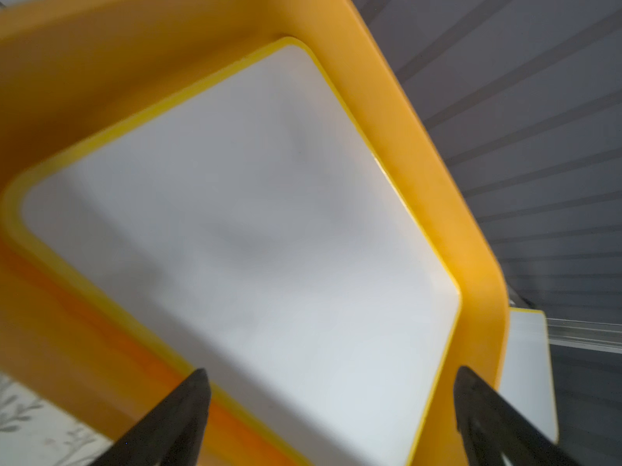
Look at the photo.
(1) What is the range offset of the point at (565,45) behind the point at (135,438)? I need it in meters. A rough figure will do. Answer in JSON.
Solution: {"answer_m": 0.10}
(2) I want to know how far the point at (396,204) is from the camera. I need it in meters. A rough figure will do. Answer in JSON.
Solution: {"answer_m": 0.26}
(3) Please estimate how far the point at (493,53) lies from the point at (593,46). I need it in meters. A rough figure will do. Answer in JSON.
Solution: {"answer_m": 0.06}
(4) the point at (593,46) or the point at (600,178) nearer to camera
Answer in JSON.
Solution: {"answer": "point at (593,46)"}
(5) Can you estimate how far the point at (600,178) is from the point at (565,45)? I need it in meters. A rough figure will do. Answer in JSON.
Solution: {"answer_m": 0.14}
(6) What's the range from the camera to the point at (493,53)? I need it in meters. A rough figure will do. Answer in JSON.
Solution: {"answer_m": 0.20}
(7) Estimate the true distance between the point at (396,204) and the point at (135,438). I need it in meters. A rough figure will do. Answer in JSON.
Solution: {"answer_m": 0.24}
